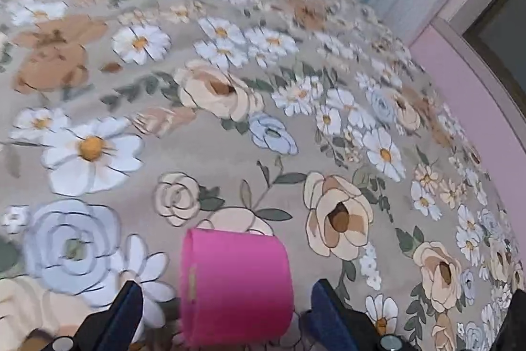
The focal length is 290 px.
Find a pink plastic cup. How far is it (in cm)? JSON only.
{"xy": [236, 287], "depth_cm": 14.1}
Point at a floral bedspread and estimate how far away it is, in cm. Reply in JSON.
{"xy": [85, 91], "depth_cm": 21.9}
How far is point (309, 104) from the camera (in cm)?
30.9
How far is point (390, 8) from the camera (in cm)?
117.6
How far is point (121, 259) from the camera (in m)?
0.172
